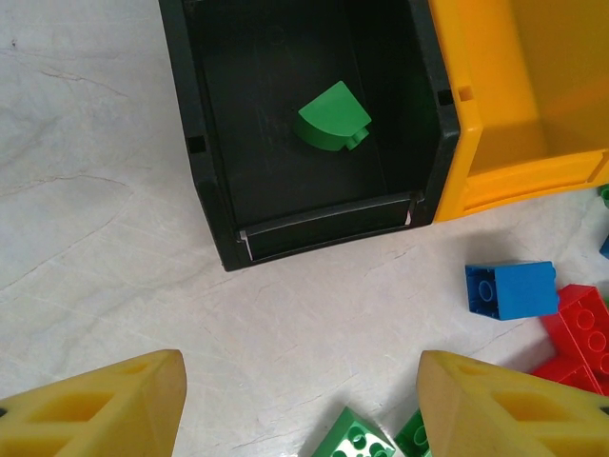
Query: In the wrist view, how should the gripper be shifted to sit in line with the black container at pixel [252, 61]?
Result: Translate 30mm to the left and 65mm up.
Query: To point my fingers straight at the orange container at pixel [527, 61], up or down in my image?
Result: Nudge it up.
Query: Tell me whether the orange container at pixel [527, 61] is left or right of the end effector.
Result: The orange container at pixel [527, 61]? right.
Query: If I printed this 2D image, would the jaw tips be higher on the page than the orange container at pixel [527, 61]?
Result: No.
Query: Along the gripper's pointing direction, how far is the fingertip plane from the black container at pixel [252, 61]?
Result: About 190mm, forward only.
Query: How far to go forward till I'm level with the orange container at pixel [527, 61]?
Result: 215mm in the pointing direction.
